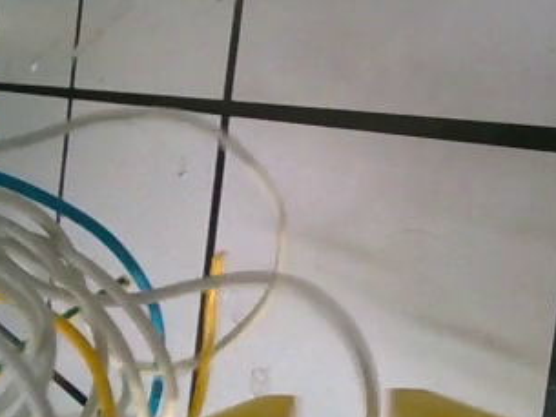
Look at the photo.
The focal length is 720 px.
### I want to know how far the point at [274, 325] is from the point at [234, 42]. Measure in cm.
7.1cm or so.

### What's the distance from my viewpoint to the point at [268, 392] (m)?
Roughly 0.168m from the viewpoint.

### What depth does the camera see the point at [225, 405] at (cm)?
It's about 18.1cm away.

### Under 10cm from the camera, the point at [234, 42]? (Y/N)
N

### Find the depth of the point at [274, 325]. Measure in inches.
Roughly 6.6in.

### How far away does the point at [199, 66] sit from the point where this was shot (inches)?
That's 7.6in.

